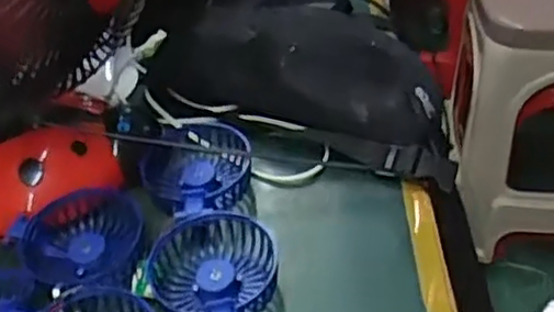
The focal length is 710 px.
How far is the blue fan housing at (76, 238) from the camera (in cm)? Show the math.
Endpoints: (7, 237), (144, 237)
Real span ≈ 10.4 cm
Span in the image = 144 - 7 = 137 px
Depth = focal length * real span / span in the image = 710 * 10.4 / 137 = 53.9 cm
